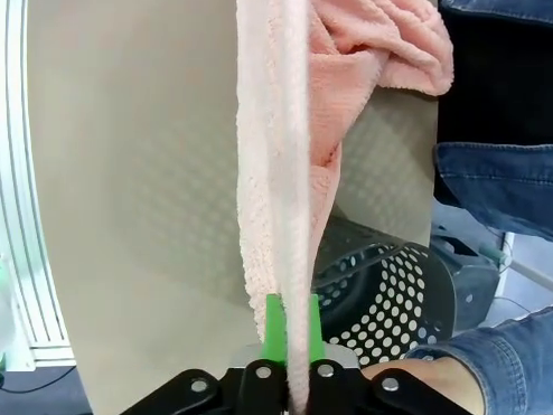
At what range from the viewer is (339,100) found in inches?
18.61

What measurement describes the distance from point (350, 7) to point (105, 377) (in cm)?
64.6

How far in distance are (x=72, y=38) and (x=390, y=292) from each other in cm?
57.1

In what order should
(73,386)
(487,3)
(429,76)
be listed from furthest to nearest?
(73,386) > (429,76) > (487,3)

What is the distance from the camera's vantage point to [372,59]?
1.546ft

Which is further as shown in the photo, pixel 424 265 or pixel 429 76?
pixel 429 76

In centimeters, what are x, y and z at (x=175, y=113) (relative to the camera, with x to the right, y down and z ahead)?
(-13.1, -12.2, 50.6)

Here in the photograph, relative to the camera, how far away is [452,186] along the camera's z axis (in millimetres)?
585

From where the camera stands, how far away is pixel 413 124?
0.59 m

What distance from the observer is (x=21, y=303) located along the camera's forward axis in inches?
25.22

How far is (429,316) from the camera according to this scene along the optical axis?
0.50 meters

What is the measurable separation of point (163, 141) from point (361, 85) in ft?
0.85

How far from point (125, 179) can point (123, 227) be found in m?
0.07

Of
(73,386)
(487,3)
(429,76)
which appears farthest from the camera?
(73,386)

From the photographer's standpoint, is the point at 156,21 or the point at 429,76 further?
the point at 429,76

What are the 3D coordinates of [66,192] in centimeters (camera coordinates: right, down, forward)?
(-28.0, -2.1, 49.2)

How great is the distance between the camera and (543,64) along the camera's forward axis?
0.38 m

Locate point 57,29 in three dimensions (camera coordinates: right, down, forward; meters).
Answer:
(-0.282, -0.232, 0.436)

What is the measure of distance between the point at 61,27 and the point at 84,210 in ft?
0.81

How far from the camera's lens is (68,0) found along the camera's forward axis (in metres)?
0.43

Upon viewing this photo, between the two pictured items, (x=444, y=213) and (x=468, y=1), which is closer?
(x=468, y=1)

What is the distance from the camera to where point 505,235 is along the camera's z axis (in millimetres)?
1940

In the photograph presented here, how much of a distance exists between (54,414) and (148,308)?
1597 mm
